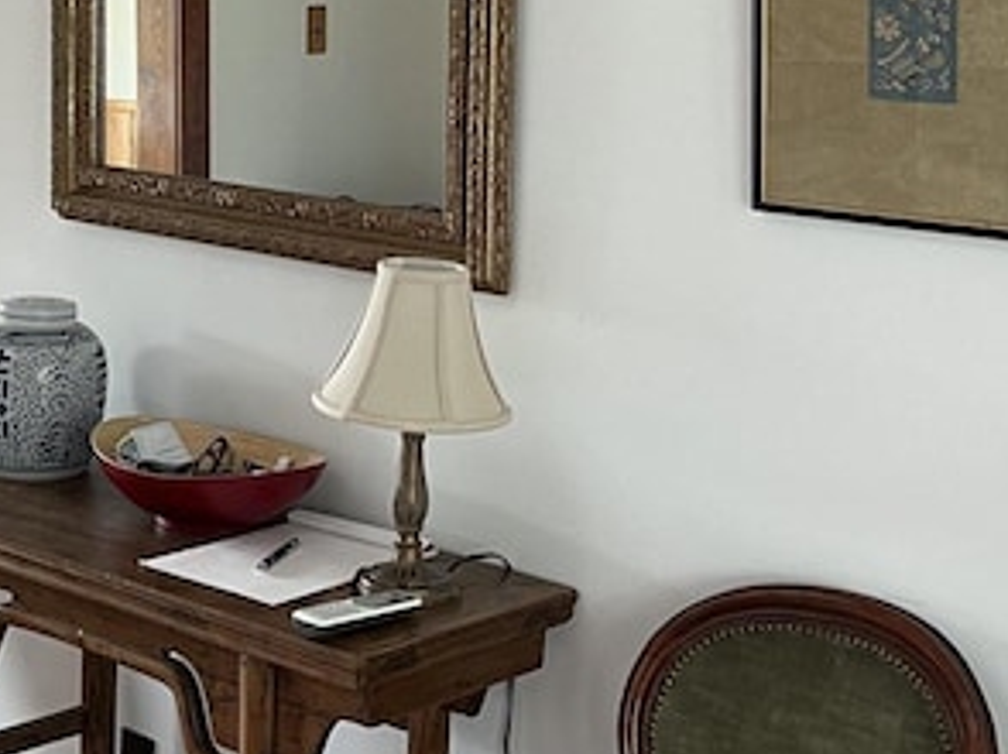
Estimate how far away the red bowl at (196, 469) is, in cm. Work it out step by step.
Edges: (93, 448), (316, 487)
Real size ≈ 26.9 cm
Apparent size = √((316 - 93)² + (487 - 448)²) = 226 px
Focal length ≈ 2240 px
Depth = focal length × real size / apparent size = 2240 × 26.9 / 226 = 266.6 cm
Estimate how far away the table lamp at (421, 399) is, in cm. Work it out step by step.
Edges: (380, 263), (469, 566)
Real size ≈ 34.1 cm
Apparent size = √((469 - 380)² + (566 - 263)²) = 316 px
Depth = focal length × real size / apparent size = 2240 × 34.1 / 316 = 241.7 cm
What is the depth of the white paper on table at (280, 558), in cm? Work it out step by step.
Edges: (142, 564), (390, 549)
Real size ≈ 28.6 cm
Apparent size = √((390 - 142)² + (564 - 549)²) = 248 px
Depth = focal length × real size / apparent size = 2240 × 28.6 / 248 = 258.3 cm
